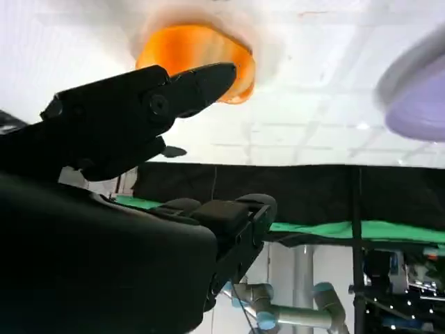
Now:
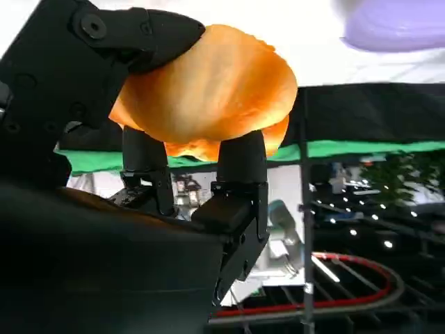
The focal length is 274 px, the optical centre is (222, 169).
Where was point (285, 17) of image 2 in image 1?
[337, 107]
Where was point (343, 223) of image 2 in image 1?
[406, 331]
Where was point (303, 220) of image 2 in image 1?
[353, 303]
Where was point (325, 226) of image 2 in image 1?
[383, 331]
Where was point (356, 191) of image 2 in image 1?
[423, 295]
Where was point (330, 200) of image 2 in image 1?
[390, 301]
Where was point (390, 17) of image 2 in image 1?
[424, 112]
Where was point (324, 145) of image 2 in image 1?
[379, 226]
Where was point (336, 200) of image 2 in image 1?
[397, 302]
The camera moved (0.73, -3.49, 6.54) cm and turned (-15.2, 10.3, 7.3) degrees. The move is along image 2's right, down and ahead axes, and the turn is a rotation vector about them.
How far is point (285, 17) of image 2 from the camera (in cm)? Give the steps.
Same point in image 1: (337, 107)
Lens distortion: small
With the camera's turn undone = (337, 107) rotated by (15.2, -10.3, -7.3) degrees = (278, 18)
Shift in x = 278 − 285 = -7 px, too small to triangulate
Depth ≈ 23.2 cm
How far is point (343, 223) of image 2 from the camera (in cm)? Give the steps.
Same point in image 1: (406, 331)
Lens distortion: small
With the camera's turn undone = (406, 331) rotated by (15.2, -10.3, -7.3) degrees = (340, 218)
Shift in y = 218 − 223 = -5 px, too small to triangulate
Depth ≈ 578.6 cm
